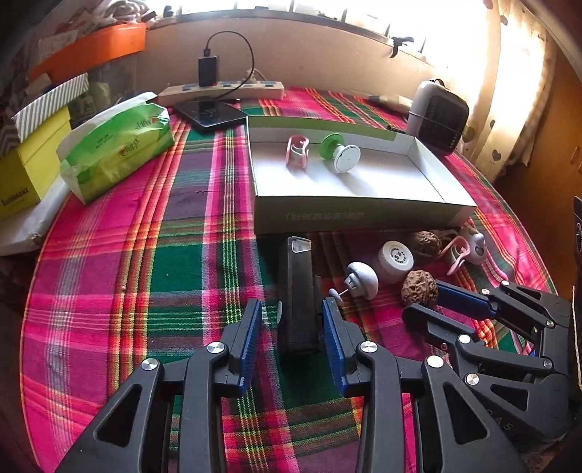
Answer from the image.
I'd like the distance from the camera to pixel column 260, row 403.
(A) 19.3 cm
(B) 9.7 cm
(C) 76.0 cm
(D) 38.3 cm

(B)

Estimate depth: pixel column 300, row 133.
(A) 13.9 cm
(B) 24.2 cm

(B)

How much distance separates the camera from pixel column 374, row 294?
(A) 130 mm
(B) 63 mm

(A)

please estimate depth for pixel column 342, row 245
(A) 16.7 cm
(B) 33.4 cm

(A)

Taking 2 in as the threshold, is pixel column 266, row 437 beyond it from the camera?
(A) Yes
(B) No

(A)

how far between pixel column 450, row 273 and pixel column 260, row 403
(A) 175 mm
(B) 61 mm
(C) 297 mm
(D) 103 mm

(A)

